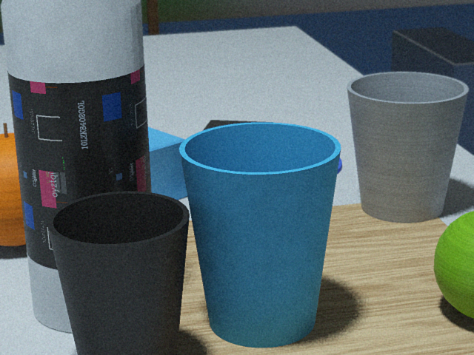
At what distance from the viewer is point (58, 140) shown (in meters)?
0.518

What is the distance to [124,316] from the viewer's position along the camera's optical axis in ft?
1.561

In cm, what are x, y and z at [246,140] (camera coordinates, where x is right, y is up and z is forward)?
(0.5, 2.2, 57.1)

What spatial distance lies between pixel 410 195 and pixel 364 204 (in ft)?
0.138

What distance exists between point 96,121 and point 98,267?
0.091 meters

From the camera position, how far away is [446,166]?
0.690 m

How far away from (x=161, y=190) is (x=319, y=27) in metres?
4.252

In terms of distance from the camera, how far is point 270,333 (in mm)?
535

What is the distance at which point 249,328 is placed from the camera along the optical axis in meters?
0.534

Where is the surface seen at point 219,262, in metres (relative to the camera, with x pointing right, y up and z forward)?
(-0.009, -0.046, 0.523)

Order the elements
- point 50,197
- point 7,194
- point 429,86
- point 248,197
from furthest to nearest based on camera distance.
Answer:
point 429,86
point 7,194
point 50,197
point 248,197

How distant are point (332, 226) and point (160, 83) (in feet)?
1.436

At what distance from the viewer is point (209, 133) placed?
0.559m

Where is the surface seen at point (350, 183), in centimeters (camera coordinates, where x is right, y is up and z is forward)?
(9.2, -0.5, 77.8)

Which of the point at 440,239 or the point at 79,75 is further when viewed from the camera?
the point at 440,239

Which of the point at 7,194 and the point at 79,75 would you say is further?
the point at 7,194

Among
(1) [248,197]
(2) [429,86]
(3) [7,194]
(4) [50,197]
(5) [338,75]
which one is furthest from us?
(5) [338,75]

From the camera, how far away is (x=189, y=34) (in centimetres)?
132.3

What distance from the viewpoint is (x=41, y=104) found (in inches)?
20.21

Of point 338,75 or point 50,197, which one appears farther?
point 338,75

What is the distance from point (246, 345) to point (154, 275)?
95mm

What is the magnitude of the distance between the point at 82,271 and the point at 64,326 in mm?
105

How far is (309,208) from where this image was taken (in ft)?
1.666
